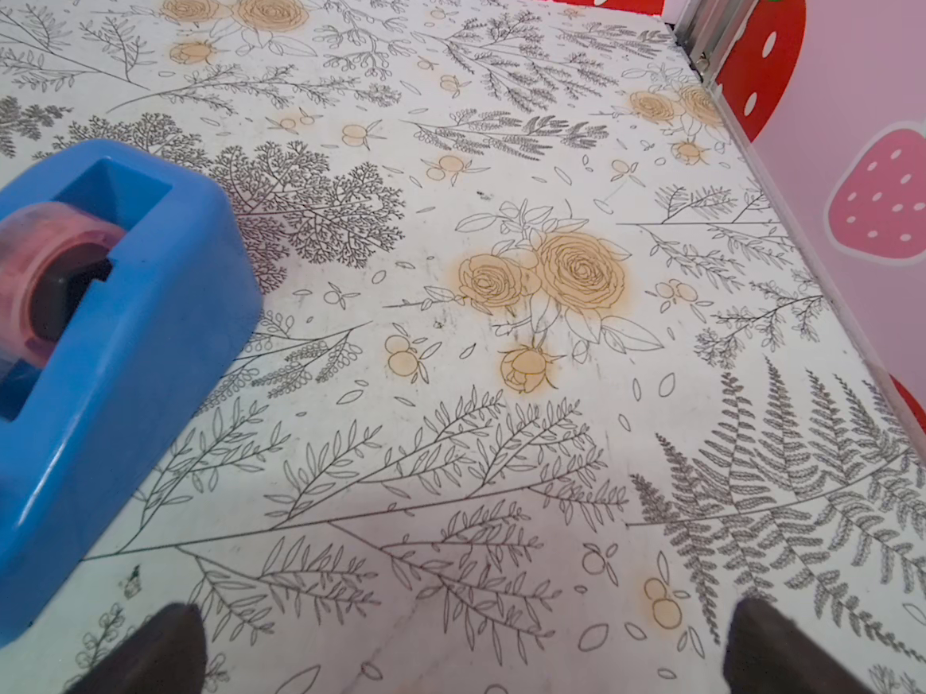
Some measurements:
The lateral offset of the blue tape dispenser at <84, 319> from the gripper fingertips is 9.2 centimeters to the left.
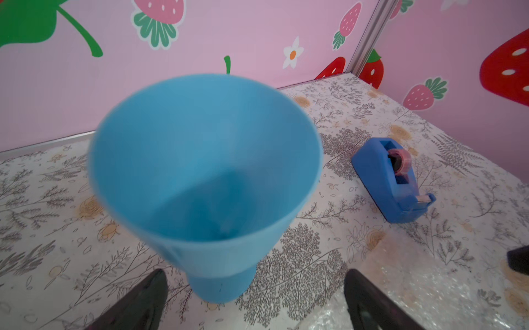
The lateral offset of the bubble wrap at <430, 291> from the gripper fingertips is 18.8 centimeters to the right.
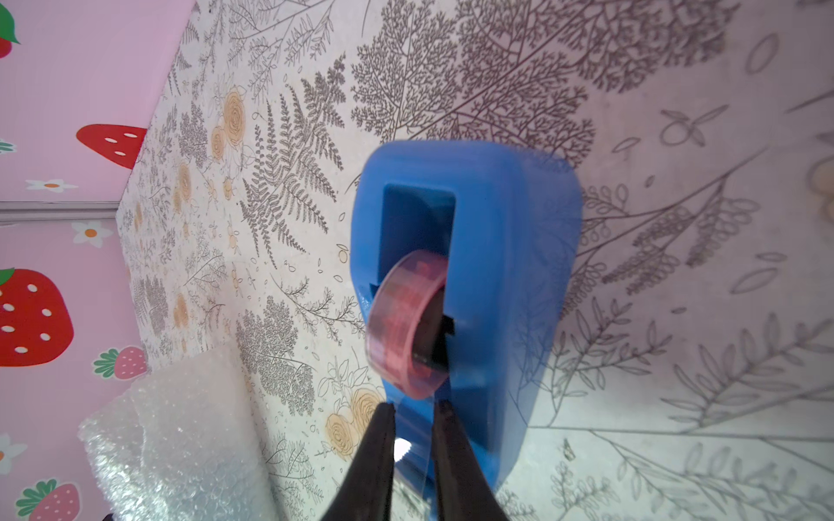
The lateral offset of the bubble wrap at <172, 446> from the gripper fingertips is 18.8 centimeters to the left.
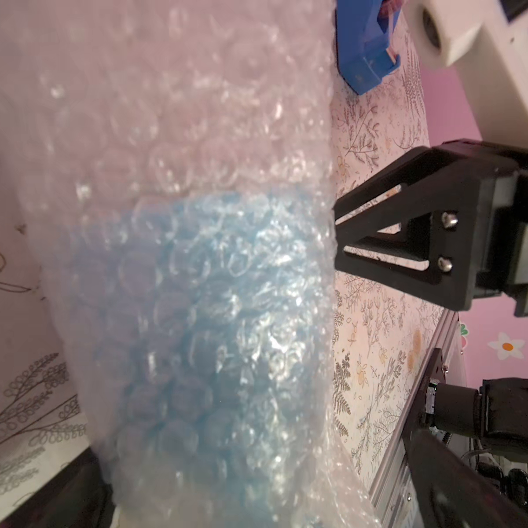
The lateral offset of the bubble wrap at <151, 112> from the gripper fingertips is 2.3 centimeters to the left.
